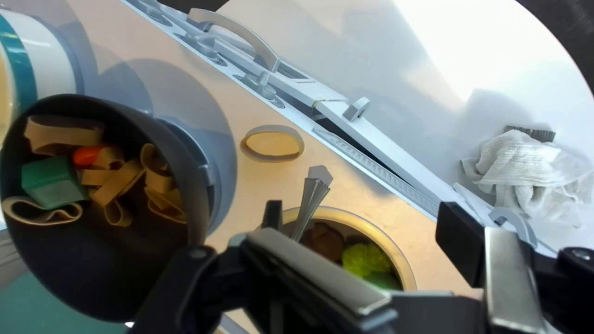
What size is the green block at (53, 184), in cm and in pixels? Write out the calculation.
True size ≈ 4.1 cm
Edges: (45, 159), (60, 207)
Size in pixels = sqrt((60 - 45)^2 + (207 - 159)^2) = 50 px
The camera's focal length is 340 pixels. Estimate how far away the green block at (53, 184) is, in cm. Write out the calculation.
Distance = focal length * true size / size in pixels = 340 * 4.1 / 50 = 27.9 cm
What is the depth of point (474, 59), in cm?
62.8
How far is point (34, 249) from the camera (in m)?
0.276
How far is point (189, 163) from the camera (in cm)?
24.3
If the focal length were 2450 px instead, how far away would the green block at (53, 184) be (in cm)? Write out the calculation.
Distance = focal length * true size / size in pixels = 2450 * 4.1 / 50 = 200.9 cm
